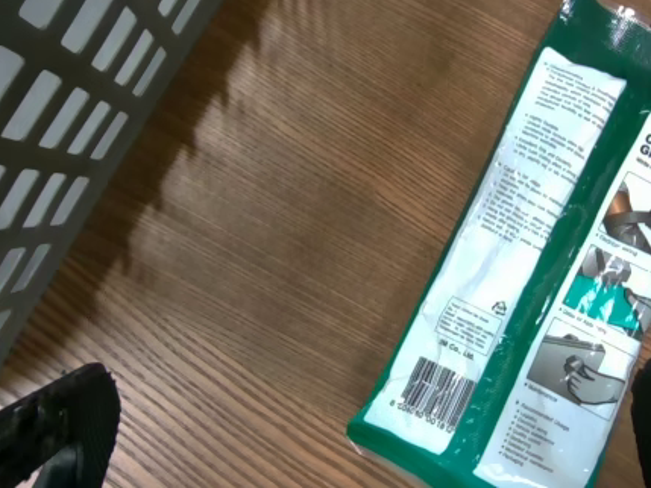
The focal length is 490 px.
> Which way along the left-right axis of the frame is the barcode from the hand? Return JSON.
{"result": "right"}
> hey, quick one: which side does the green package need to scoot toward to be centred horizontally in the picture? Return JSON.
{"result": "left"}
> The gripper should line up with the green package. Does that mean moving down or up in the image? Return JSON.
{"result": "down"}
